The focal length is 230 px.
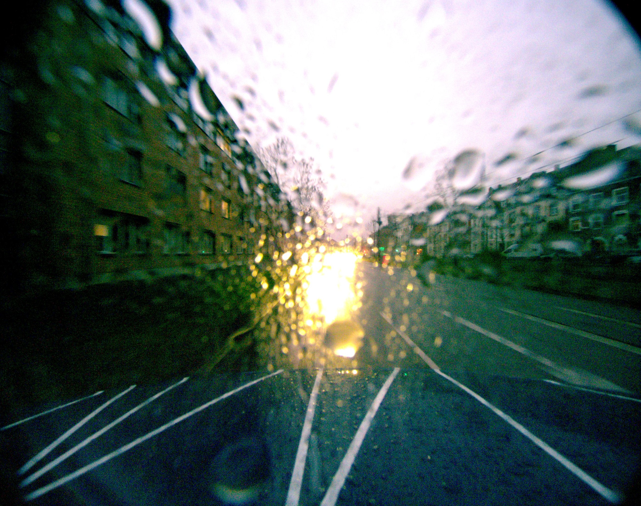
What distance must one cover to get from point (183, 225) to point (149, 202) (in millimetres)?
3058

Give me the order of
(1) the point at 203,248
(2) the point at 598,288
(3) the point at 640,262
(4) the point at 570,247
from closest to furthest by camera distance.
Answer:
1. (2) the point at 598,288
2. (1) the point at 203,248
3. (3) the point at 640,262
4. (4) the point at 570,247

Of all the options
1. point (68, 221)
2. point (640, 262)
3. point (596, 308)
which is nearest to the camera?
point (596, 308)

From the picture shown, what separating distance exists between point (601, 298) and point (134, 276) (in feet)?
59.1

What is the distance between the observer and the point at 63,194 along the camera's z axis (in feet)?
27.1

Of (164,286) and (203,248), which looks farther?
(203,248)

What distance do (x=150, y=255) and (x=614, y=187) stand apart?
54.6 metres

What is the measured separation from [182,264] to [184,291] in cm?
719

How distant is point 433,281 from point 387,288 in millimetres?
3501

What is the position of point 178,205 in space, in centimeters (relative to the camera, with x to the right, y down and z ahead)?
(-932, -328, 1465)

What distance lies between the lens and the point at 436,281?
12.2 meters

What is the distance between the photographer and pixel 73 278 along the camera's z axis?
28.1 feet

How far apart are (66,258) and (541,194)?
61776 mm

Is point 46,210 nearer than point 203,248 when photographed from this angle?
Yes

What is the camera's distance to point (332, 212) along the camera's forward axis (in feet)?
92.9

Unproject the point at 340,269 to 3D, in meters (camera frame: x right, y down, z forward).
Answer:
(1.81, 1.42, 22.24)

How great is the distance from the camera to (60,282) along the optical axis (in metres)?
8.12

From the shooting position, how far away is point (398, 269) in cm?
2044

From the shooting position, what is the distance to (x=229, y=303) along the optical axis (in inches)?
268

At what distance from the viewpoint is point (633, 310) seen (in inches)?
213

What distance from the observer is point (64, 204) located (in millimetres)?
8264

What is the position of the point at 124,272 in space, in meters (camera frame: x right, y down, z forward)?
(-9.36, 0.79, 10.65)

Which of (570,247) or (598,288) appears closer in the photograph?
(598,288)
